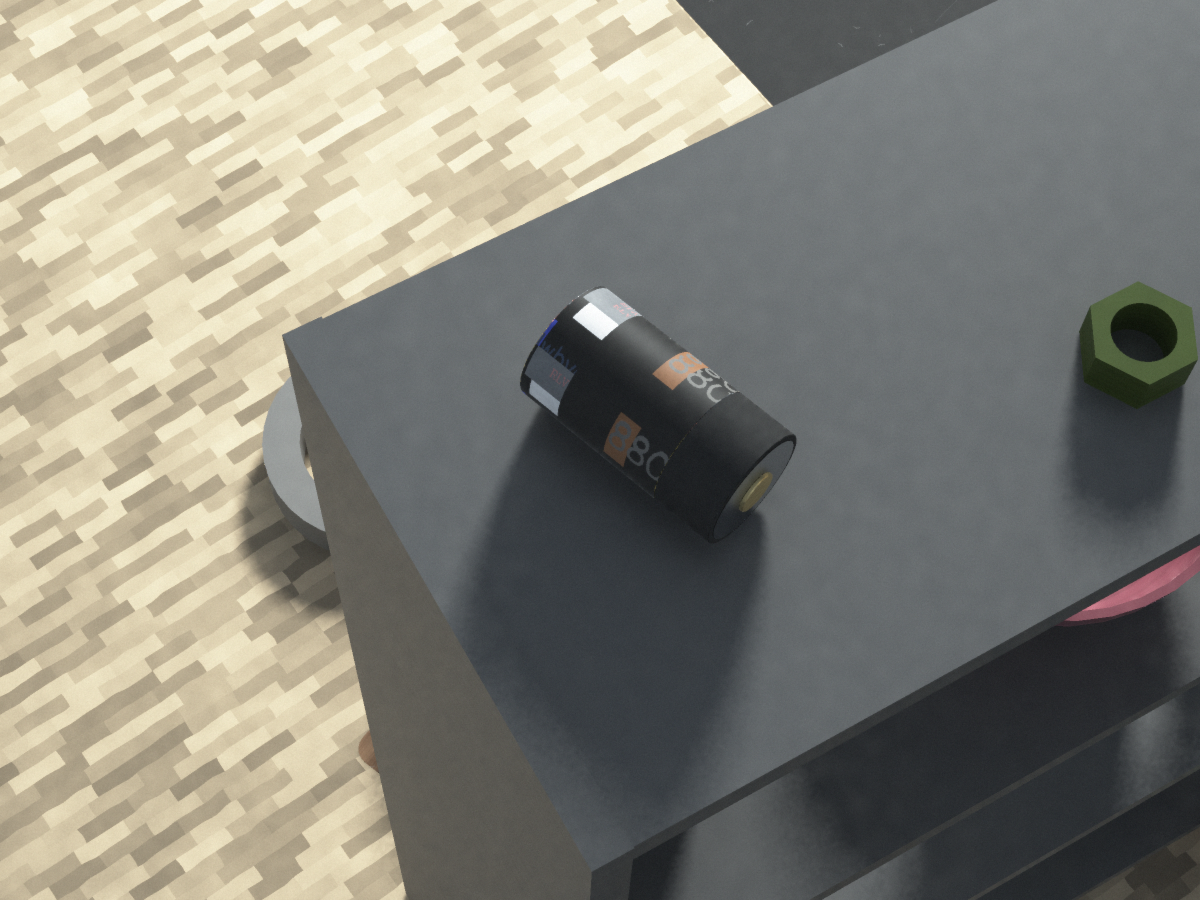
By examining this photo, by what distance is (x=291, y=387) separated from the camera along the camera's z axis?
1146 millimetres

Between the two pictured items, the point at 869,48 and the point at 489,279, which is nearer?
the point at 489,279

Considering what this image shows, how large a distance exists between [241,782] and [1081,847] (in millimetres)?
404

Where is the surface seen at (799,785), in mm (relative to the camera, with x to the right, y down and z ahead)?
(63, 106, 703)

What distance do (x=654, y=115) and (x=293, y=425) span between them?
0.924 feet

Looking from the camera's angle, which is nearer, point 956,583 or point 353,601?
point 956,583

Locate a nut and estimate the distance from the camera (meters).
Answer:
[1148, 320], 0.568 meters

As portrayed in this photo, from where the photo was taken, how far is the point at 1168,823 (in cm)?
106.7

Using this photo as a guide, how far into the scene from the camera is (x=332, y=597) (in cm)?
112.1

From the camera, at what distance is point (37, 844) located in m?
1.063

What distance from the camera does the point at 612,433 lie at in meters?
0.530

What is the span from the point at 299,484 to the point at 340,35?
295mm

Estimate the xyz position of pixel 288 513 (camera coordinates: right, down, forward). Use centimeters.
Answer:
(-15.7, 3.2, 112.7)

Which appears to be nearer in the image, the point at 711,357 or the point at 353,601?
the point at 711,357

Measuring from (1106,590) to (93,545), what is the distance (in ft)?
2.288

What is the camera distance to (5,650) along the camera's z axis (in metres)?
1.105

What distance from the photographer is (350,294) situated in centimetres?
119.8

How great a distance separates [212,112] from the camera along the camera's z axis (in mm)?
1248
